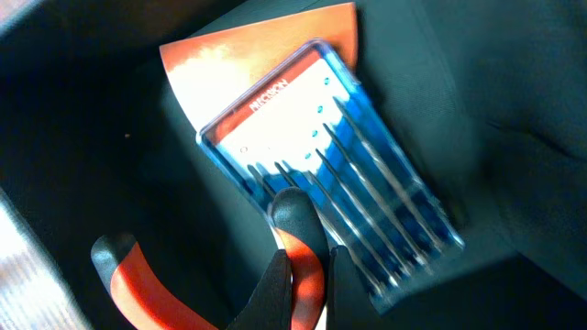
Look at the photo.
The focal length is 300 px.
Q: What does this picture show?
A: A gripper with two curved fingers reaches towards a clear, blue-edged case holding several thin metal rods, with an orange and white piece beside it on a dark surface.
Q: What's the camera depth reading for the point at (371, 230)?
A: Depth: 16cm.
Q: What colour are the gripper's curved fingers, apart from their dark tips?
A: Red-orange
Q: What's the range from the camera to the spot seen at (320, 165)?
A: Depth: 15cm.
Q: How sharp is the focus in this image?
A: The image is rather soft and blurry, especially towards the edges.
